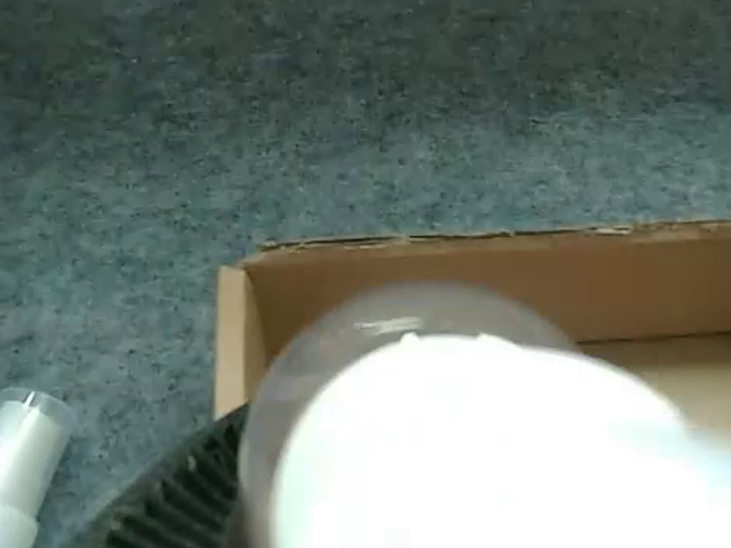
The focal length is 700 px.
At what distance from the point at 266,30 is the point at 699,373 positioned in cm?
18.3

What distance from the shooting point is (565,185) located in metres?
0.22

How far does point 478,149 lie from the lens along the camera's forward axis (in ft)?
0.75

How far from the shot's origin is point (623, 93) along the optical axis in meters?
0.25

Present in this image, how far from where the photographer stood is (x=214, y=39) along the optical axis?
25.1 centimetres

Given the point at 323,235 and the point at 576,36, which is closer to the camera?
the point at 323,235

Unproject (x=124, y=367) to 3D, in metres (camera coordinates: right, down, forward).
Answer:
(-0.060, 0.023, 0.174)

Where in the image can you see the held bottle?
(460,483)

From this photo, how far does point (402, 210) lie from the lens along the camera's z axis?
0.21 meters

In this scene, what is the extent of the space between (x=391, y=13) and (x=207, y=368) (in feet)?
0.53

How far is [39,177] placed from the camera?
208 mm

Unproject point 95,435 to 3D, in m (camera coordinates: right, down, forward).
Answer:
(-0.063, 0.038, 0.163)

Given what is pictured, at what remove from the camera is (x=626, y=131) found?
239 mm

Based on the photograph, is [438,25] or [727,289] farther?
[438,25]

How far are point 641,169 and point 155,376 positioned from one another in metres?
0.16

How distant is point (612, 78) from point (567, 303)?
4.67 inches

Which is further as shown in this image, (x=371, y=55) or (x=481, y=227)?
(x=371, y=55)

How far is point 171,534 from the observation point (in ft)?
0.28
